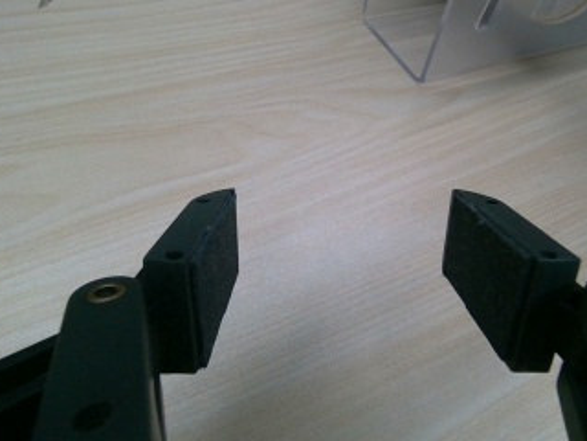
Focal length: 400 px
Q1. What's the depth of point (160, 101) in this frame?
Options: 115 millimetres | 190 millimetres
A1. 190 millimetres

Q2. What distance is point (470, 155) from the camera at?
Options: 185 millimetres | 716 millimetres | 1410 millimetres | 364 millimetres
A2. 185 millimetres

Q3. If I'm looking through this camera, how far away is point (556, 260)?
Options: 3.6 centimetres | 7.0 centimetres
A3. 7.0 centimetres

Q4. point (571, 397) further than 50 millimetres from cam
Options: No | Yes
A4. Yes

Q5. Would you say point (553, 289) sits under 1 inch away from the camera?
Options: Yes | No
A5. No

